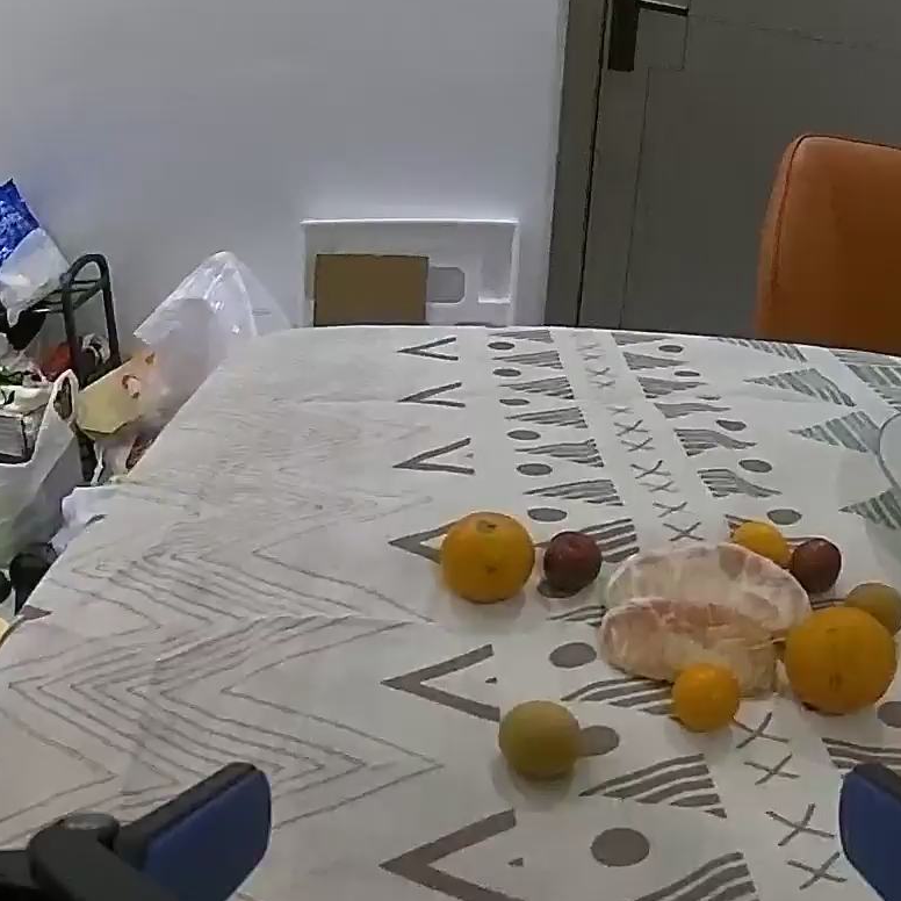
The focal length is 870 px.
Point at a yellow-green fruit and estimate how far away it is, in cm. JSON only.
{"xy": [538, 740], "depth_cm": 28.1}
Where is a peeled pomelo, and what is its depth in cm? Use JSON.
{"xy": [704, 615], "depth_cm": 33.9}
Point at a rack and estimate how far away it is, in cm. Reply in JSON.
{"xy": [96, 288], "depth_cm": 163.6}
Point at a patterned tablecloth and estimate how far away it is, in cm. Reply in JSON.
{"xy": [292, 604], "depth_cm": 34.8}
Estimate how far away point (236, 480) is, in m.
0.431
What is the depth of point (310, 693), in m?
0.308
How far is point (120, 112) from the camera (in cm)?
150.0
